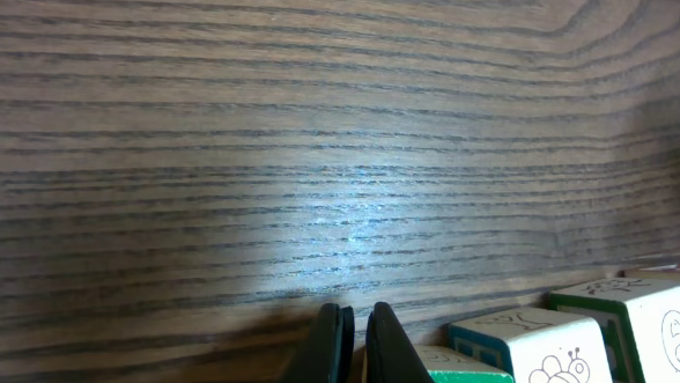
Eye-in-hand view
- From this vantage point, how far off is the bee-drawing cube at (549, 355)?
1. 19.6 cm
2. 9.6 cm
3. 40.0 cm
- 2
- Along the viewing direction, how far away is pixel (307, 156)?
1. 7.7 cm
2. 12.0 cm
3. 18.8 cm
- 2
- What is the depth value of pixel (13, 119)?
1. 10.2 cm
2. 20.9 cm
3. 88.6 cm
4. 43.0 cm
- 1
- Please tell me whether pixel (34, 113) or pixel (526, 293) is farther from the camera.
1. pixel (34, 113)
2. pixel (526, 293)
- 2
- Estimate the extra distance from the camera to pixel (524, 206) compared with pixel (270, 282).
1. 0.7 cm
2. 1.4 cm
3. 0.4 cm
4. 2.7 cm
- 4
